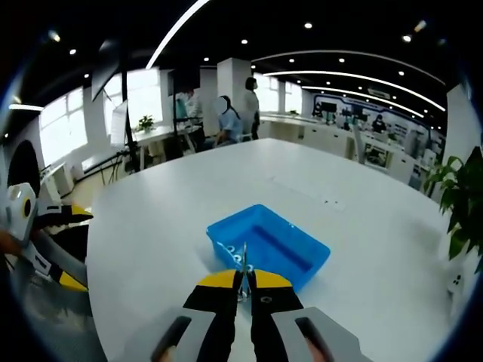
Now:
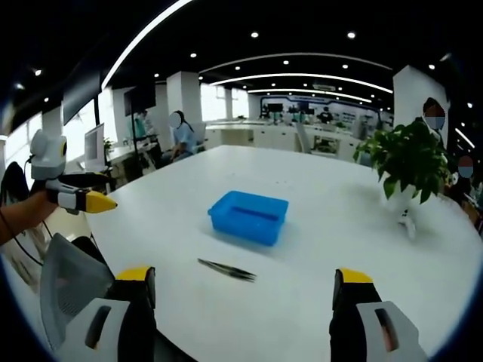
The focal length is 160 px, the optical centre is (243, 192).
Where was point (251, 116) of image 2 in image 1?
[304, 113]
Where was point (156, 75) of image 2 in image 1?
[206, 58]
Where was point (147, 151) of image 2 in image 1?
[189, 133]
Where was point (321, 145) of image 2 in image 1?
[371, 154]
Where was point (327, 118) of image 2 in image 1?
[380, 127]
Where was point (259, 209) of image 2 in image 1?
[291, 242]
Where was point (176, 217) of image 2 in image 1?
[178, 226]
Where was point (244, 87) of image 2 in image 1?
[299, 82]
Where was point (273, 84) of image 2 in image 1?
[328, 83]
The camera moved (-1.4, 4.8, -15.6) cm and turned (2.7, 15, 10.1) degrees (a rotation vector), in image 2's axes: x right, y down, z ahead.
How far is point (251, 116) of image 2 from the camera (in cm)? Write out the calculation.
In image 1: (304, 113)
Lens distortion: too large to triangulate
Estimated depth ~ 567.9 cm
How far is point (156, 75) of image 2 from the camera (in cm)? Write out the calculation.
In image 1: (206, 58)
Lens distortion: too large to triangulate
Estimated depth ~ 286.8 cm
